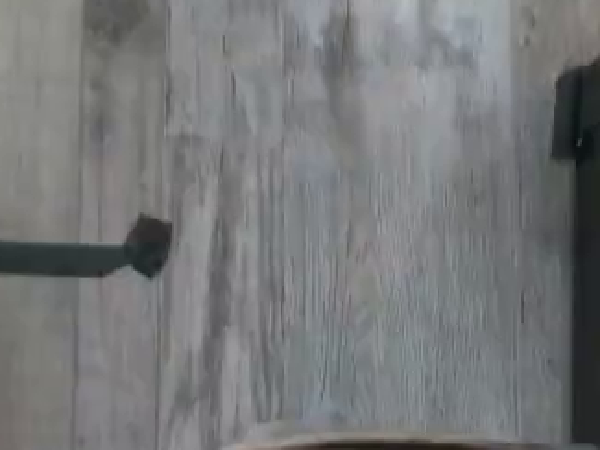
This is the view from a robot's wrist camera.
| the surface at (x=538, y=377) z distance from camera (cm) | 63.5 |
| the surface at (x=471, y=414) depth from viewpoint (cm) | 62.7 |
| camera range to the surface at (x=379, y=233) (cm) | 64.1 |
| depth at the surface at (x=287, y=63) (cm) | 65.4 |
| the surface at (x=178, y=391) to the surface at (x=471, y=414) straight line (cm) | 16.6 |
